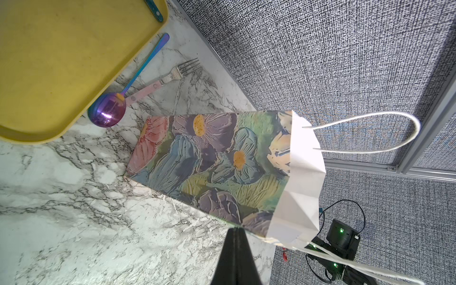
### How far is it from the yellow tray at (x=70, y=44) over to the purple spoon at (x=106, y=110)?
8.6 centimeters

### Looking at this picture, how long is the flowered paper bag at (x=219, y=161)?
30.5 centimeters

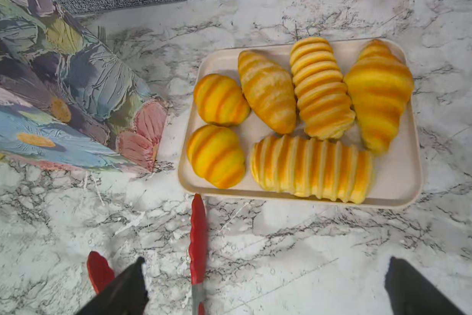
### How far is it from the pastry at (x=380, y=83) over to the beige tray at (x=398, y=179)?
10.7 centimeters

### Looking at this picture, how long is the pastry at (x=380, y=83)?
12.0 centimeters

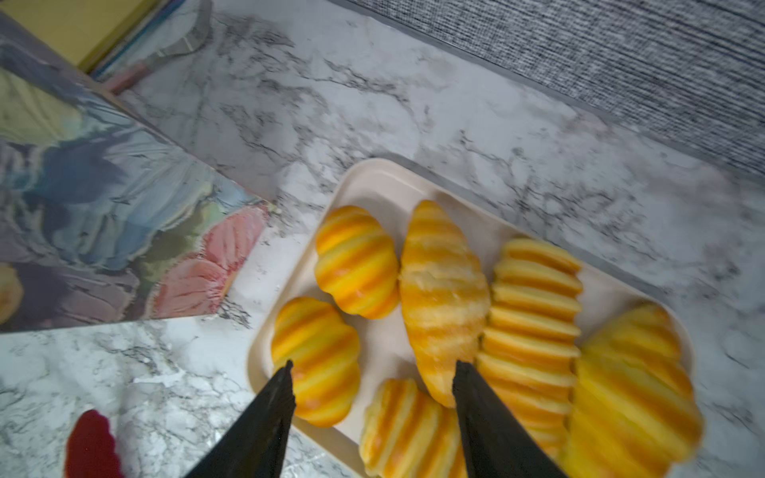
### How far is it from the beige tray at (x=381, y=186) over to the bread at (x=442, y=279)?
10.7 centimeters

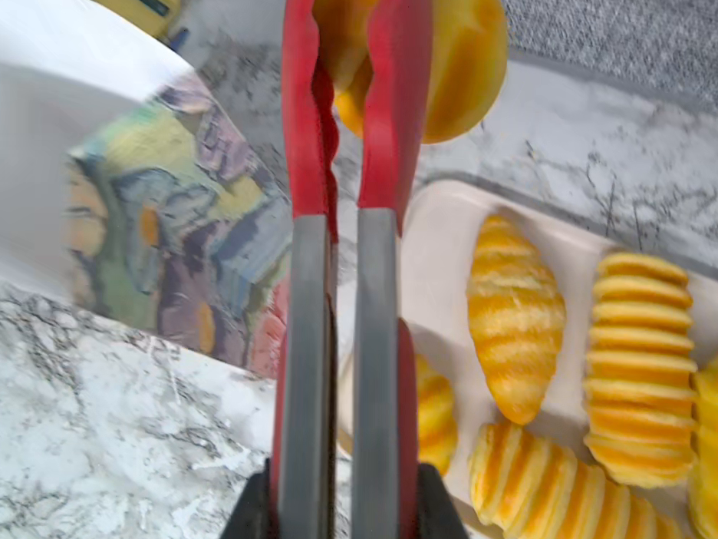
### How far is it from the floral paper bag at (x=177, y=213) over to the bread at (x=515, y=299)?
23.7 centimeters

